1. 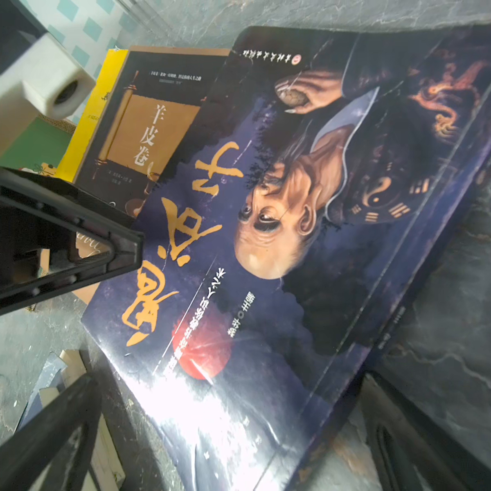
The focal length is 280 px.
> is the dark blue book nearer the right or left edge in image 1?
Right
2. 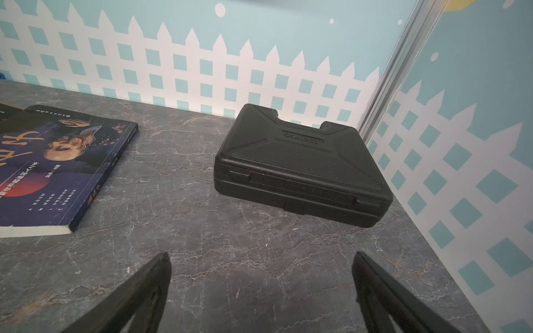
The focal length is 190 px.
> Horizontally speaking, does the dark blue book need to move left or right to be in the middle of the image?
Right
